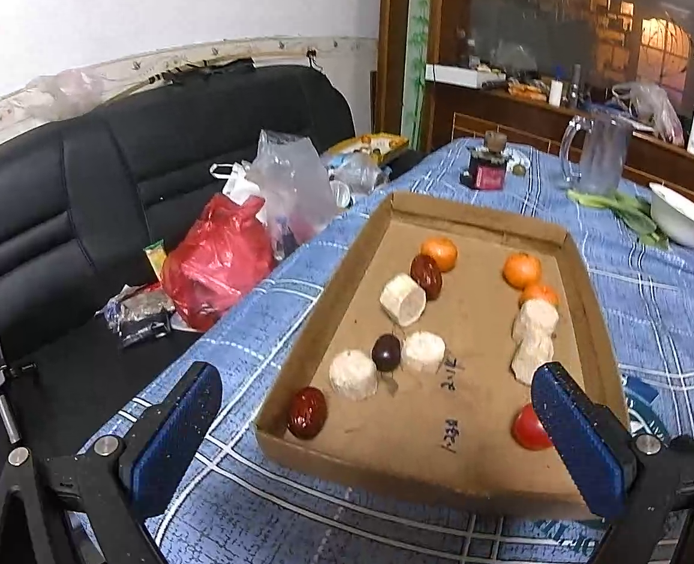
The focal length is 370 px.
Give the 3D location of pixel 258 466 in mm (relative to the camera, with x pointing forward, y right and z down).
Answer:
(185, -51, 104)

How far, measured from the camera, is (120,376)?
612 mm

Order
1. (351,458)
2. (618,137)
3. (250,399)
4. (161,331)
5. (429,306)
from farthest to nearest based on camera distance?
(161,331) > (618,137) > (429,306) > (250,399) > (351,458)

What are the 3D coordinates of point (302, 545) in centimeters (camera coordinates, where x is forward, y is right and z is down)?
(14.5, -2.4, 12.8)

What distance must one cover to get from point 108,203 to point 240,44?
76.1 cm

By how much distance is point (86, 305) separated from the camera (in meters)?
0.75

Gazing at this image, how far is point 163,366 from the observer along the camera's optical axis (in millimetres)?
643

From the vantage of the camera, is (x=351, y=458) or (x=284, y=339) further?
(x=284, y=339)

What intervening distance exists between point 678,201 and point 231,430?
70.0cm

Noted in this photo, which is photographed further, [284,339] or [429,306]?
[429,306]

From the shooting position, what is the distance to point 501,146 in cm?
46.6

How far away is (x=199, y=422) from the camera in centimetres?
8.9

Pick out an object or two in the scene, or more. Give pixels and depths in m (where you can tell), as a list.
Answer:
- black leather sofa (20,188)
- red plastic bag (216,261): 0.654 m
- dark wooden cabinet (529,114): 0.985 m
- clear plastic bag (290,183)

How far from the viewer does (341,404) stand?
222 millimetres

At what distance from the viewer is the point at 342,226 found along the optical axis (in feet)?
1.31

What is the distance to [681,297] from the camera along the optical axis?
294 mm

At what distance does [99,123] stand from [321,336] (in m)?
0.93

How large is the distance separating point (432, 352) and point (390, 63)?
1478 millimetres
